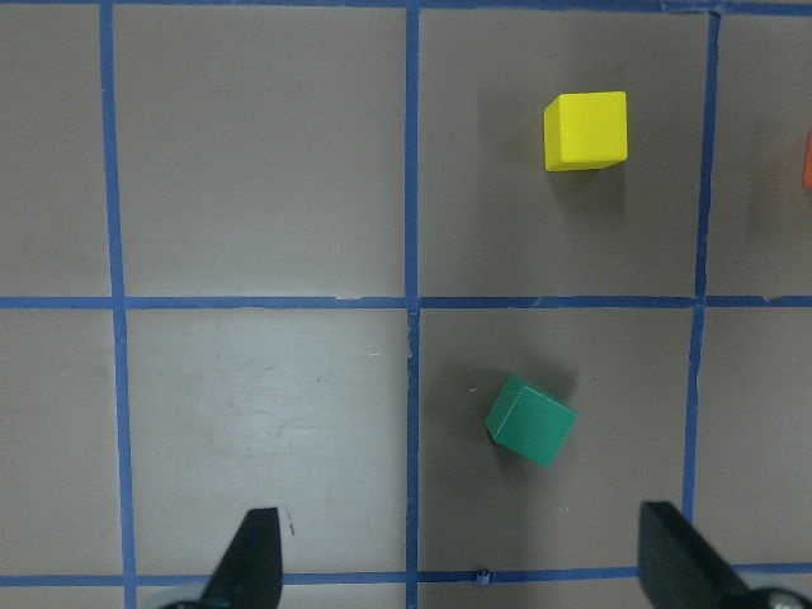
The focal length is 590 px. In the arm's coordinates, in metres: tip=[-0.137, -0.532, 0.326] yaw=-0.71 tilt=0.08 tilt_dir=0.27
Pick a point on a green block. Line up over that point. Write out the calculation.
Green block: pixel (528, 421)
Going straight down, the gripper lands at: (410, 356)
Error right in the image ~ 0.087 m
Error up in the image ~ -0.046 m
Image right, in the arm's axes = (cos(yaw), sin(yaw)) = (cos(-0.71), sin(-0.71)) = (0.758, -0.652)
Image up, in the arm's axes = (-sin(yaw), cos(yaw)) = (0.652, 0.758)
Move = error right * image right + error up * image up = 0.087 * (0.758, -0.652) + (-0.046) * (0.652, 0.758) = (0.036, -0.092) m
Target = tip + move = (-0.137, -0.532) + (0.036, -0.092) = (-0.101, -0.624) m
Distance to move = sqrt(0.036**2 + (-0.092)**2) = 0.099 m
Lined up already (within 0.02 m)? 0.099 >= 0.02, so no
